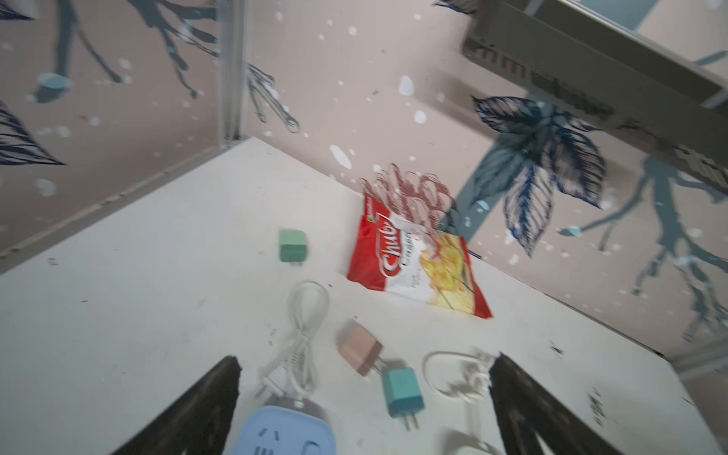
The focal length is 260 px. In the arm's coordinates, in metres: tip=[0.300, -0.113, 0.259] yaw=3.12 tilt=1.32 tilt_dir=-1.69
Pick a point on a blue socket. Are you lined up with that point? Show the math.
Blue socket: at (283, 433)
Spot straight below the gripper: below the picture
Gap right in the picture ≈ 0.008 m
Gap up in the picture ≈ 0.021 m
Picture right, in the arm's axes = (cos(yaw), sin(yaw)) = (cos(3.12), sin(3.12)) = (-1.000, 0.022)
Picture up, in the arm's axes = (-sin(yaw), cos(yaw)) = (-0.022, -1.000)
Move = gap right × picture right + gap up × picture up = 0.008 × (-1.000, 0.022) + 0.021 × (-0.022, -1.000) = (-0.008, -0.021) m
Target = tip + move = (0.300, -0.113) + (-0.008, -0.021) = (0.292, -0.134) m
Distance to move = √((-0.008)² + (-0.021)²) = 0.022 m
Lined up (within 0.02 m)? 0.022 ≥ 0.02, so no
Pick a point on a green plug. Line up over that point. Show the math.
Green plug: at (292, 245)
Spot straight below the gripper: below the picture
Gap right in the picture ≈ -0.027 m
Gap up in the picture ≈ 0.245 m
Picture right, in the arm's axes = (cos(yaw), sin(yaw)) = (cos(3.12), sin(3.12)) = (-1.000, 0.022)
Picture up, in the arm's axes = (-sin(yaw), cos(yaw)) = (-0.022, -1.000)
Move = gap right × picture right + gap up × picture up = -0.027 × (-1.000, 0.022) + 0.245 × (-0.022, -1.000) = (0.022, -0.246) m
Target = tip + move = (0.300, -0.113) + (0.022, -0.246) = (0.322, -0.359) m
Distance to move = √(0.022² + (-0.246)²) = 0.247 m
Lined up before moving (within 0.02 m)? 0.247 ≥ 0.02, so no
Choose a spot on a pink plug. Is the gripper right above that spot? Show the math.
Pink plug: at (361, 350)
Spot straight below the gripper: below the picture
Gap right in the picture ≈ 0.090 m
Gap up in the picture ≈ 0.108 m
Picture right, in the arm's axes = (cos(yaw), sin(yaw)) = (cos(3.12), sin(3.12)) = (-1.000, 0.022)
Picture up, in the arm's axes = (-sin(yaw), cos(yaw)) = (-0.022, -1.000)
Move = gap right × picture right + gap up × picture up = 0.090 × (-1.000, 0.022) + 0.108 × (-0.022, -1.000) = (-0.092, -0.106) m
Target = tip + move = (0.300, -0.113) + (-0.092, -0.106) = (0.208, -0.219) m
Distance to move = √((-0.092)² + (-0.106)²) = 0.140 m
Lined up (within 0.02 m)? 0.140 ≥ 0.02, so no
